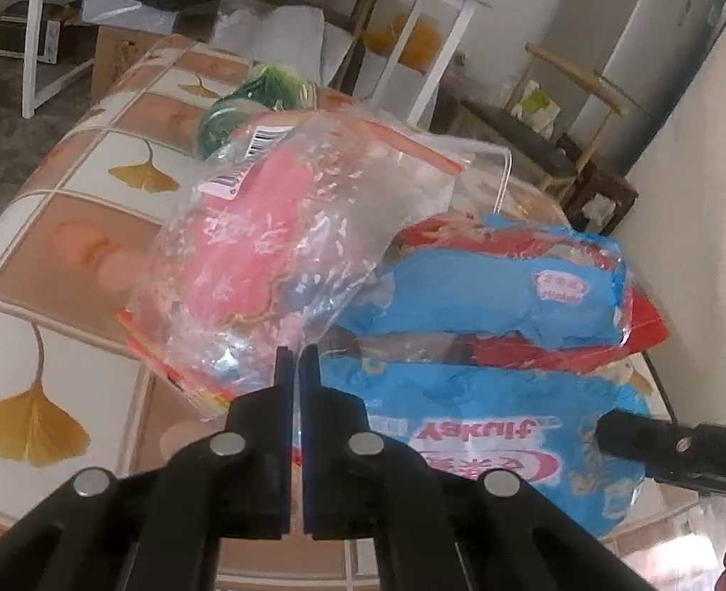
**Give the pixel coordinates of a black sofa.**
This photo doesn't show any black sofa.

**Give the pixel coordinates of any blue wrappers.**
(494,426)

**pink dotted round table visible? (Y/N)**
N

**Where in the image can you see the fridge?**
(643,43)

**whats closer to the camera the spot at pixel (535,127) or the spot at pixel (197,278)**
The spot at pixel (197,278) is nearer the lens.

